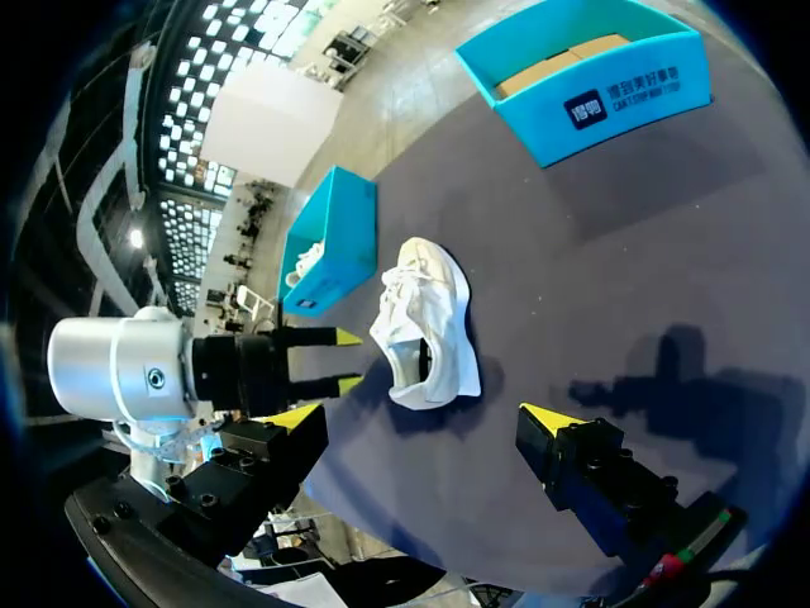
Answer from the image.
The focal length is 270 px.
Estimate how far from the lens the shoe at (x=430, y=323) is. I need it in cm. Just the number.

34.5

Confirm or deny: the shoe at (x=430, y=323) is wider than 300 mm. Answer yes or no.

No

